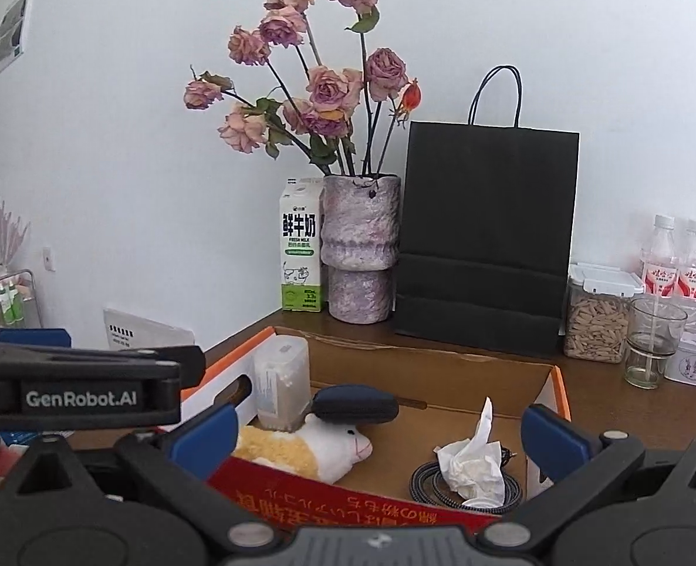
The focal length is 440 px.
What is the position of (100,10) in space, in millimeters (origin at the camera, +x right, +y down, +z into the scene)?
(-776, -838, 985)

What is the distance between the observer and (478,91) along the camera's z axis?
601 millimetres

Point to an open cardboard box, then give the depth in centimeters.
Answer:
[554, 390], 37.8 centimeters

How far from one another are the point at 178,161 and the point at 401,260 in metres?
0.628

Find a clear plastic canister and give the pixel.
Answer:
(281, 387)

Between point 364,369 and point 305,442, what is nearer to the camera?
point 305,442

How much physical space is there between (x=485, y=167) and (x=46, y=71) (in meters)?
1.545

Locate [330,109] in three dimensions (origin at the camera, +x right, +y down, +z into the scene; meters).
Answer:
(-0.026, -0.234, 0.557)

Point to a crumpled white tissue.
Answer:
[475,464]

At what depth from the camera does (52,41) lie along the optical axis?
1.119 metres

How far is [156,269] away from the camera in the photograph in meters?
1.087

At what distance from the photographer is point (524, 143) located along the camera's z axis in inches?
21.79

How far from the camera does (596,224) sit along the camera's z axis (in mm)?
622

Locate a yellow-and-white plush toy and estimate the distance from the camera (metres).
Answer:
[304, 446], 0.327 metres

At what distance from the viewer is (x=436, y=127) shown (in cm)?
61.2

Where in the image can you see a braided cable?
(428,484)

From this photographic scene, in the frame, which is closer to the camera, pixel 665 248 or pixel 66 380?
pixel 66 380

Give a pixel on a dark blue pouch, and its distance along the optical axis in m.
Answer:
(355, 403), 0.354 m

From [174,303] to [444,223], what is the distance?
0.767 meters

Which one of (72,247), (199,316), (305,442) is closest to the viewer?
(305,442)

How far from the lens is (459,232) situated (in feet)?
2.042

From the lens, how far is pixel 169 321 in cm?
111.5

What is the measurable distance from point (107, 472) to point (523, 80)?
73.3 cm
